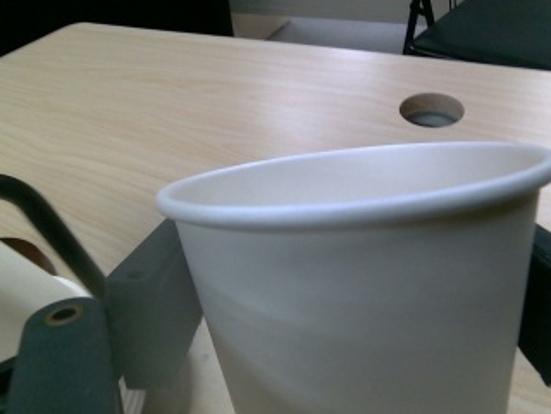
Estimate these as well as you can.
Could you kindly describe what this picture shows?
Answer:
A white paper cup sits between the dark jaws of a gripper, with a light wood-grain table behind it.
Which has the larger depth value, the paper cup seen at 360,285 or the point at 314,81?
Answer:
The point at 314,81.
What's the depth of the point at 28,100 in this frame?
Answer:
Approx. 0.419 meters.
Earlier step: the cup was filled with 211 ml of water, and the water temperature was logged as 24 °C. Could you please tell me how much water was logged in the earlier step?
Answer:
211 ml
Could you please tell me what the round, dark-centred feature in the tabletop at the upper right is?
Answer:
A round hole in the table
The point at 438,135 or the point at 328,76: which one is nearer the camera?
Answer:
The point at 438,135.
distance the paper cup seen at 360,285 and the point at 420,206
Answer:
Approx. 0.013 meters.
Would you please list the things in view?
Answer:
A white paper cup, dark gripper jaws, a light wood table with a round hole, a white object at the left edge, and part of a dark chair are in view.
